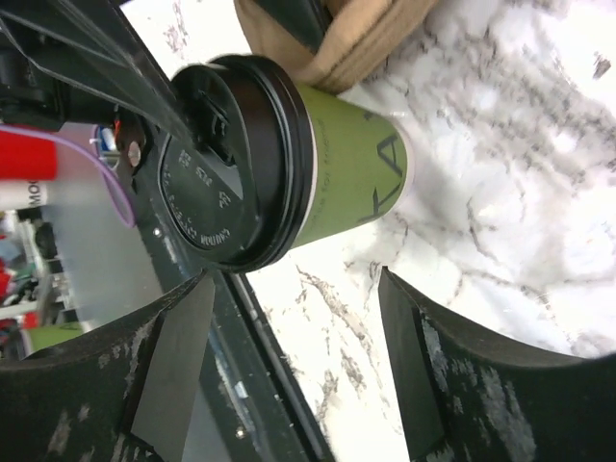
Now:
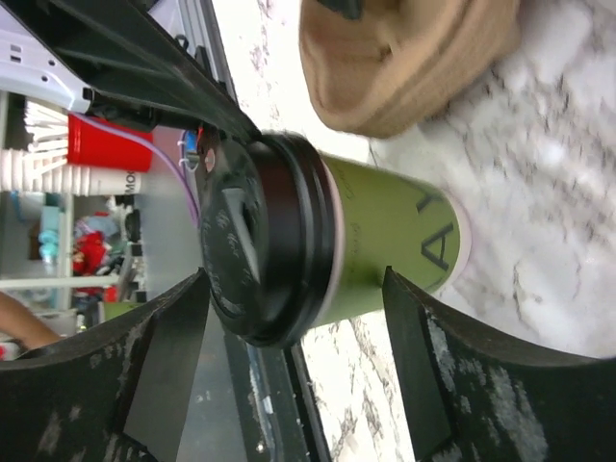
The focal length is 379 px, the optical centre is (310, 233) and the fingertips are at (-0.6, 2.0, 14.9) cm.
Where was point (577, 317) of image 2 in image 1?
[526, 236]
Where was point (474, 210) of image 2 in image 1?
[425, 158]
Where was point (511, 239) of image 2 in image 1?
[461, 181]
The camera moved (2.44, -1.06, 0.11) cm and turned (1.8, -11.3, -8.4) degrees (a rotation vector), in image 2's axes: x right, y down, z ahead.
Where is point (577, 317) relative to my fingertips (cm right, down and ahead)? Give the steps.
Same point in image 1: (526, 236)
Lens distortion: small
With the camera's turn undone = (526, 236) rotated by (-1.8, 11.3, 8.4) degrees = (635, 292)
Shift in x = 635 - 577 = 58 px
Pixels from centre = 635 - 310 = 325 px
Depth = (focal length * move right - pixels from centre * move ahead) / shift = (379 * 2.44 - 325 * 0.11) / 58 = (924.76 - 35.75) / 58 = 889.01 / 58 = 15.3 cm
Right of the camera: about 11.0 cm
Down from the camera: about 3.4 cm
From the fingertips = (right, down, depth) - fingertips = (11.0, 3.4, 15.3) - (-0.6, 2.0, 14.9) = (11.6, 1.4, 0.4) cm
Is that point where the fingertips would close? no
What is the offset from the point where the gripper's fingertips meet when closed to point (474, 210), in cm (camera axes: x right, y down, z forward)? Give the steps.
Same point in image 1: (425, 158)
Lens distortion: small
With the camera's turn undone = (425, 158) rotated by (-1.8, 11.3, 8.4) degrees = (522, 189)
Shift in x = 522 - 474 = 48 px
Pixels from centre = 522 - 310 = 212 px
Depth = (focal length * move right - pixels from centre * move ahead) / shift = (379 * 2.44 - 212 * 0.11) / 48 = (924.76 - 23.32) / 48 = 901.44 / 48 = 18.8 cm
Right of the camera = (x - centre x) * depth / focal length = (474 - 310) * 18.8 / 379 = 8.1 cm
Down from the camera = (y - centre y) * depth / focal length = (210 - 233) * 18.8 / 379 = -1.1 cm
From the fingertips = (right, down, depth) - fingertips = (8.1, -1.1, 18.8) - (-0.6, 2.0, 14.9) = (8.7, -3.1, 3.9) cm
Is that point where the fingertips would close? no
